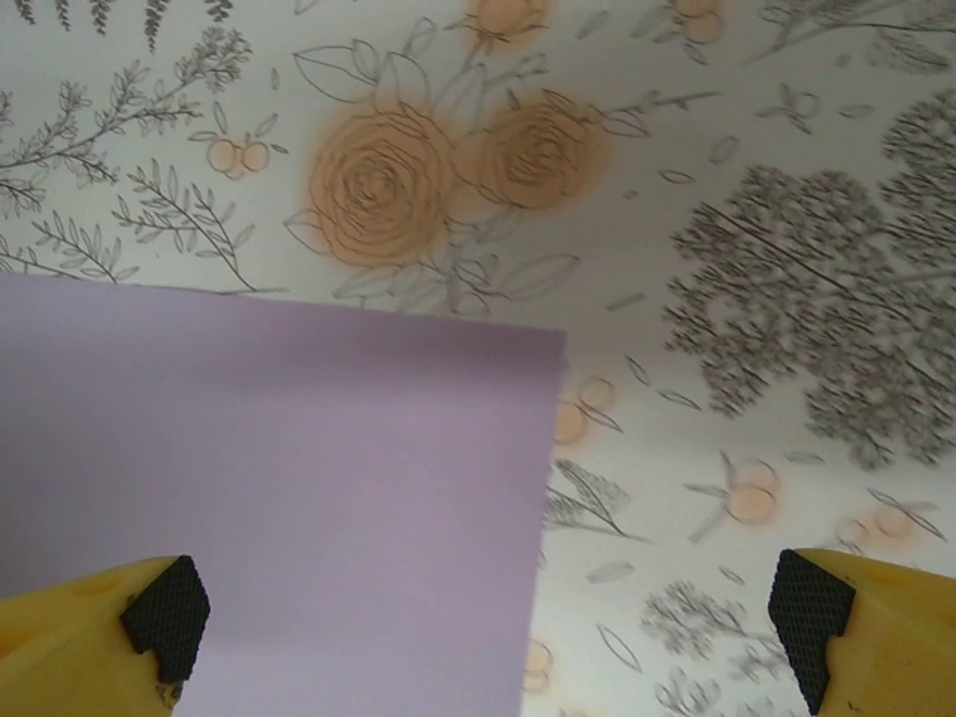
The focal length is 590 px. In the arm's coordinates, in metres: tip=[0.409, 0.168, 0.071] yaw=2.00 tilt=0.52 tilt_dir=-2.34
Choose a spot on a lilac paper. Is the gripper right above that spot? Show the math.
Lilac paper: at (269, 480)
Going straight down, the gripper lands at: (532, 507)
Gap right in the image ~ -0.072 m
Gap up in the image ~ 0.006 m
Image right, in the arm's axes = (cos(yaw), sin(yaw)) = (cos(2.00), sin(2.00)) = (-0.416, 0.909)
Image up, in the arm's axes = (-sin(yaw), cos(yaw)) = (-0.909, -0.416)
Move = gap right * image right + gap up * image up = -0.072 * (-0.416, 0.909) + 0.006 * (-0.909, -0.416) = (0.024, -0.068) m
Goal = tip + move = (0.409, 0.168) + (0.024, -0.068) = (0.433, 0.100) m
Distance to move = sqrt(0.024**2 + (-0.068)**2) = 0.072 m
Lined up (within 0.02 m)? 0.072 >= 0.02, so no
